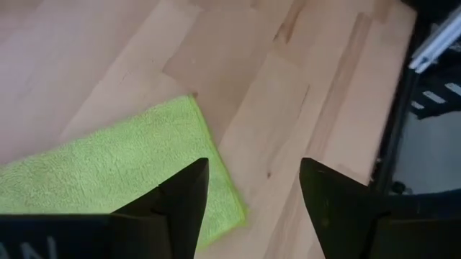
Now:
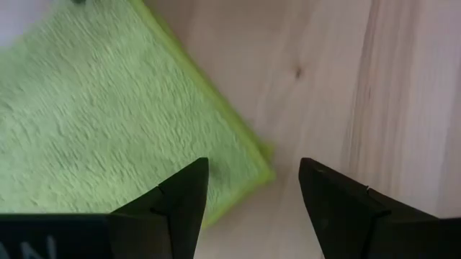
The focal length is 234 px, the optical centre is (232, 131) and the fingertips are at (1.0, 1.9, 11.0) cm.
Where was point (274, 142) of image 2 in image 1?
[250, 205]
